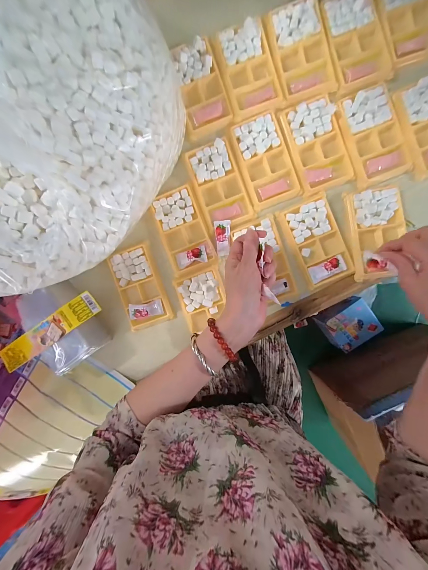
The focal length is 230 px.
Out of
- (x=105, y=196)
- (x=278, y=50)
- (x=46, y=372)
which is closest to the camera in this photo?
(x=105, y=196)

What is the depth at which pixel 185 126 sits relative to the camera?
0.358m

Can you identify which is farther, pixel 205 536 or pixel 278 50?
pixel 278 50

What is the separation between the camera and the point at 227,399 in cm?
38.4

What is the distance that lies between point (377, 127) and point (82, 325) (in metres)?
0.540

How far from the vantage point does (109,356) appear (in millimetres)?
409

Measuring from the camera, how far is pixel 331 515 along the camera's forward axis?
183 mm

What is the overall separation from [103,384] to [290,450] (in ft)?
1.088

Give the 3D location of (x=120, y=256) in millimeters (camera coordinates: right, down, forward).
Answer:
(-154, -47, 379)

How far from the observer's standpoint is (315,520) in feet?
0.592

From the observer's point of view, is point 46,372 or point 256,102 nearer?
point 256,102

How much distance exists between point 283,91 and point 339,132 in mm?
104

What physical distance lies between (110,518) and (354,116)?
536 millimetres

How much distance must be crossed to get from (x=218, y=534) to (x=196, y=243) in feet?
1.054

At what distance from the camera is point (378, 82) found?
340mm

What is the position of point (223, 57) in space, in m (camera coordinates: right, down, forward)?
(0.015, -0.343, 0.348)

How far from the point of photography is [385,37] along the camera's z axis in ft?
1.081

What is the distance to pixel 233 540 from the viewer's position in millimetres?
162

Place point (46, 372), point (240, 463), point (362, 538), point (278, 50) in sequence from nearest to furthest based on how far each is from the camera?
point (362, 538), point (240, 463), point (278, 50), point (46, 372)

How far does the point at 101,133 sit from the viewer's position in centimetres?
25.4

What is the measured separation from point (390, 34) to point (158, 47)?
1.088 feet

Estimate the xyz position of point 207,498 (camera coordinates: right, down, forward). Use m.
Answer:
(-0.006, 0.181, 0.195)

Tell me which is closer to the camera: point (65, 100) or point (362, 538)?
point (362, 538)
